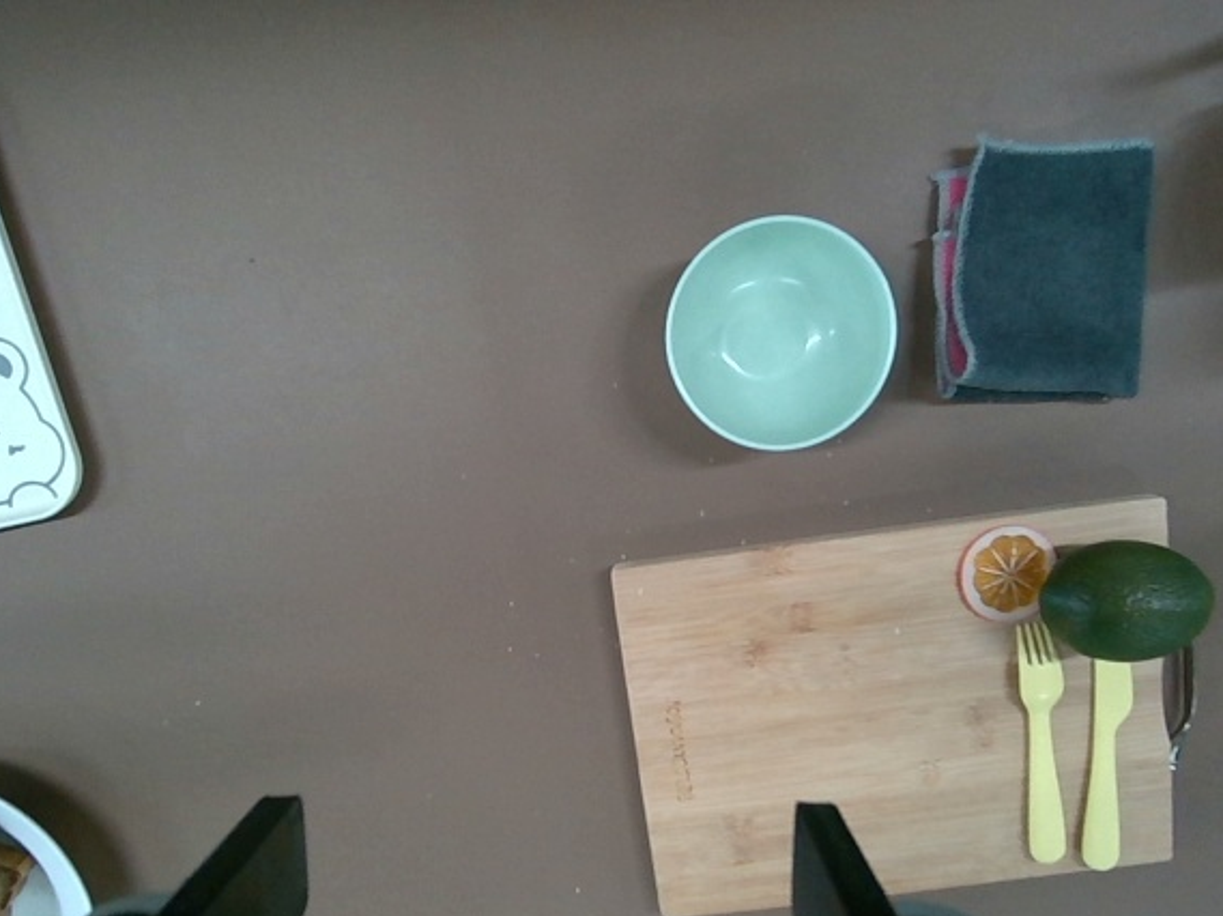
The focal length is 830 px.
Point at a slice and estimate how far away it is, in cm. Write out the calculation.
Location: (1004, 564)
Edge pixels: (987, 618), (1019, 527)
Apparent size = √((1019 − 987)² + (618 − 527)²) = 96 px
Physical size ≈ 5.7 cm
Distance = focal length × physical size / apparent size = 830 × 5.7 / 96 = 49.3 cm
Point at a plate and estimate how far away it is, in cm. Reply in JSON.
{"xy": [54, 902], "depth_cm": 55.1}
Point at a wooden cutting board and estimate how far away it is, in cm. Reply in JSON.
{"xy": [817, 671], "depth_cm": 50.7}
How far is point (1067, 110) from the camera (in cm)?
46.0
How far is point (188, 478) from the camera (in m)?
0.511
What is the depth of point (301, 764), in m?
0.542
